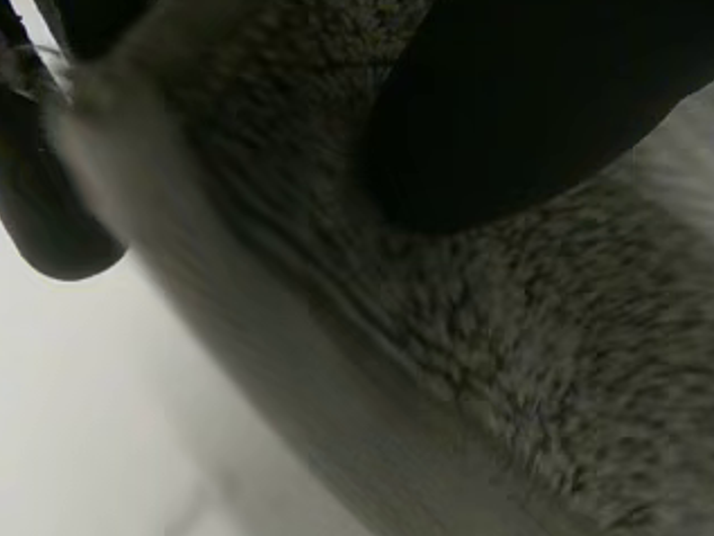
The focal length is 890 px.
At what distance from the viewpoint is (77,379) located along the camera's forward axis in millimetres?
284

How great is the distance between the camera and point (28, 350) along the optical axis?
1.006 ft

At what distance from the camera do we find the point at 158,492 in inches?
9.47

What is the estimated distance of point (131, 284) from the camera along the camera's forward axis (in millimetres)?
301

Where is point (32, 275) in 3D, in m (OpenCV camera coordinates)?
(-0.125, 0.003, 0.334)

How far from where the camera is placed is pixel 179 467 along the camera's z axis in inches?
9.52

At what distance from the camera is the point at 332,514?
0.211 metres

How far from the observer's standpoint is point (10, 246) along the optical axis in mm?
354

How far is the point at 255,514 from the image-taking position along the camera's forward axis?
221 millimetres

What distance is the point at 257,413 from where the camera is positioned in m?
0.240
